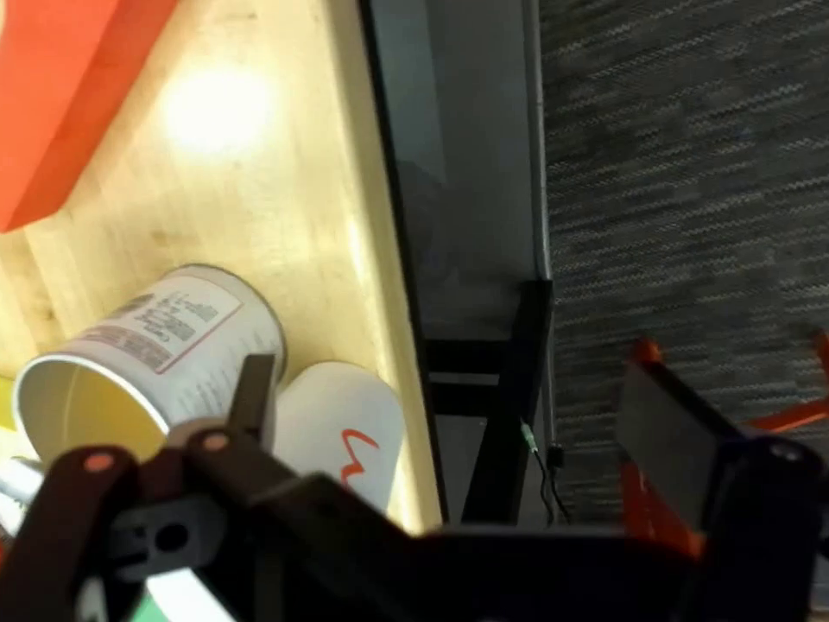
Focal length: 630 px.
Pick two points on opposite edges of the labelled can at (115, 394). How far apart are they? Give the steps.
True size ≈ 11.1 cm
Edge pixels: (33, 448), (264, 300)
Size in the image = √((264 - 33)² + (448 - 300)²) = 274 px
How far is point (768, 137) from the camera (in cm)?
105.0
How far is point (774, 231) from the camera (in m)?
1.107
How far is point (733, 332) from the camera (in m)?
1.205
